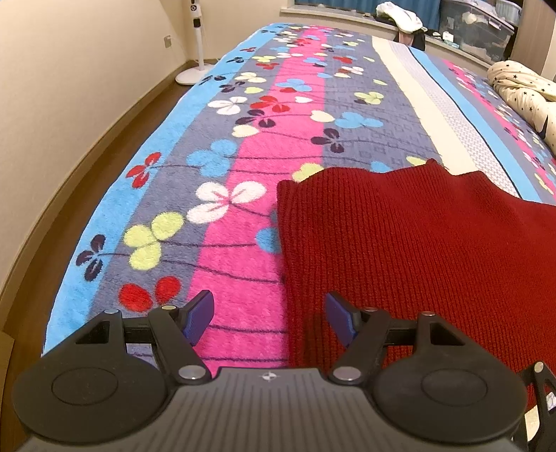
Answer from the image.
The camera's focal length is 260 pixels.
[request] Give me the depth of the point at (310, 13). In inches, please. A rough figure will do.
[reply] 56
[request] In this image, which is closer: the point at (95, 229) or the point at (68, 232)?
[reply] point at (95, 229)
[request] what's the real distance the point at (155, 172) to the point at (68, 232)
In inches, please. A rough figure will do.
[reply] 35
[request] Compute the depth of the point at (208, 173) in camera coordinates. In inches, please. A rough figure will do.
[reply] 12
